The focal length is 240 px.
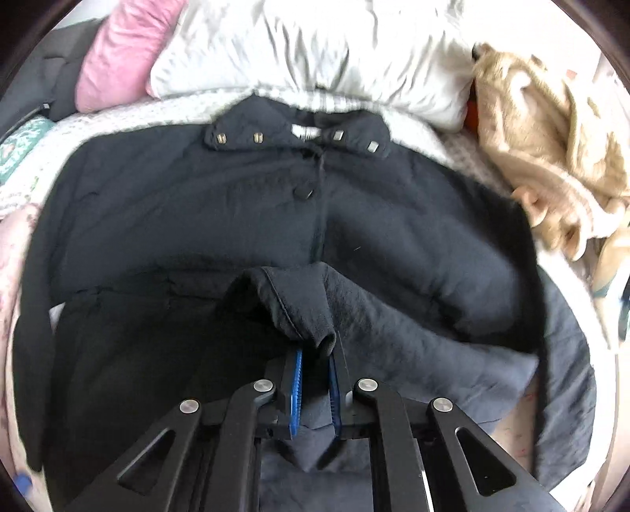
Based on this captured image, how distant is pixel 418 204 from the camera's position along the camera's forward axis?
0.777 feet

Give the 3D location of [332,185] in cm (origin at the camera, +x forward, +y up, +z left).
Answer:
(21.6, 8.4, -1.4)

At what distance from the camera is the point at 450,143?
49.2 cm

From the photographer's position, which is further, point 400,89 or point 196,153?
point 400,89

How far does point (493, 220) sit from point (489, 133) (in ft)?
1.02

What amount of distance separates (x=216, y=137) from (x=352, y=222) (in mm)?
190

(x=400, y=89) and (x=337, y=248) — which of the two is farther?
(x=400, y=89)

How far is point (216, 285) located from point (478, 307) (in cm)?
25.4

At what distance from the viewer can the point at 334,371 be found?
9.3cm

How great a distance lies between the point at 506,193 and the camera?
34.1 cm

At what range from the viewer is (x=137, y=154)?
185mm

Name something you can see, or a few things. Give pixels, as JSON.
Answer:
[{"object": "pink pillow", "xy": [122, 51]}, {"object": "white pillow", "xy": [315, 51]}, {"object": "black quilted jacket", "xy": [236, 221]}, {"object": "beige fleece blanket", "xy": [551, 158]}]

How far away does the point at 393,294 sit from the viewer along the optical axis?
213 mm

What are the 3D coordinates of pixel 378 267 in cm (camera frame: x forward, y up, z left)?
(21.1, 0.8, -5.5)

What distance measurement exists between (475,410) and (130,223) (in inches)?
14.01

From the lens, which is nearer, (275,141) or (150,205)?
(150,205)

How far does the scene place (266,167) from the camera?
9.06 inches

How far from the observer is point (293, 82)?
42.0 cm
